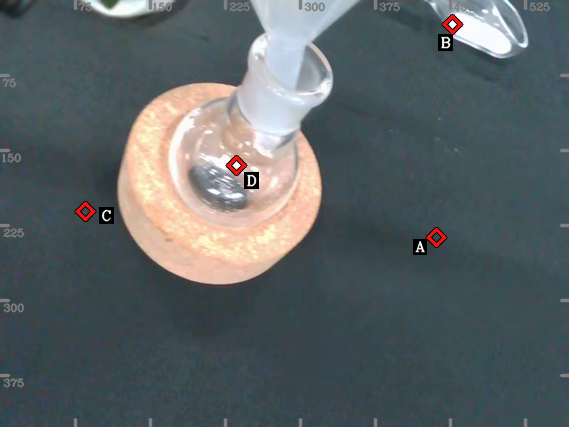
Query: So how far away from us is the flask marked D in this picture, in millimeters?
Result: 193
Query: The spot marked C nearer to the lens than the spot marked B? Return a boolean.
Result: True
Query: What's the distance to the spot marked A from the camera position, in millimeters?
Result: 280
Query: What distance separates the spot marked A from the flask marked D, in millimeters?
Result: 132
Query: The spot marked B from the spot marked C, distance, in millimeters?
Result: 257
